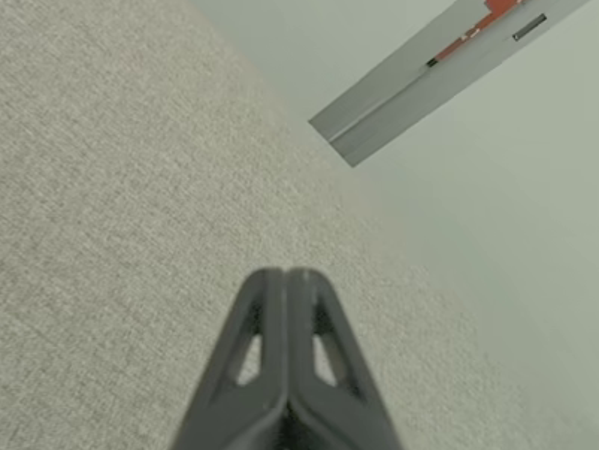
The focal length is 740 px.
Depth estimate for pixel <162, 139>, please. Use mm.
304 millimeters.

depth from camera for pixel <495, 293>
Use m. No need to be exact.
0.90 meters.

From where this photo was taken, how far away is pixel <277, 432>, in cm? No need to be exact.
8 centimeters.

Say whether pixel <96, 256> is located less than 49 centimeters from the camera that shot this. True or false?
True.

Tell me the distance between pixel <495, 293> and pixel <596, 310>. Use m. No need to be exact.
0.13 meters.

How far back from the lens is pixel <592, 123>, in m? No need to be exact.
0.78 meters.

